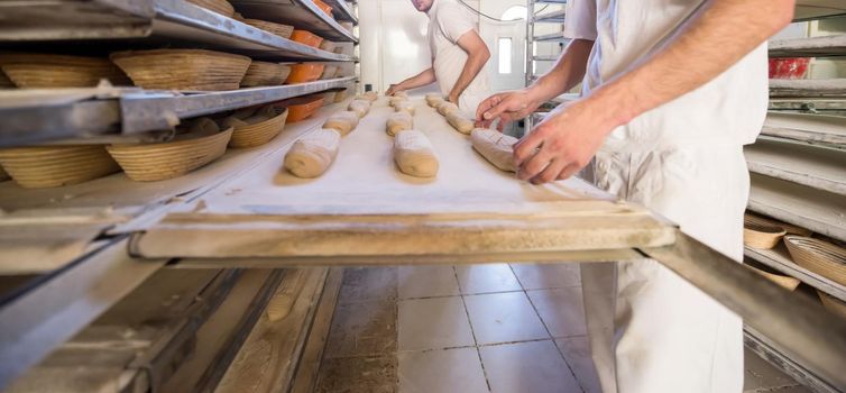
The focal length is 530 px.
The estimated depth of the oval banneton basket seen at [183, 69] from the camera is 99 centimetres.
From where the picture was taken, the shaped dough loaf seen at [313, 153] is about 99 centimetres away.
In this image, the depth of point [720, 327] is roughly 102 centimetres.
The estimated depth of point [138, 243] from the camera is 64 centimetres.
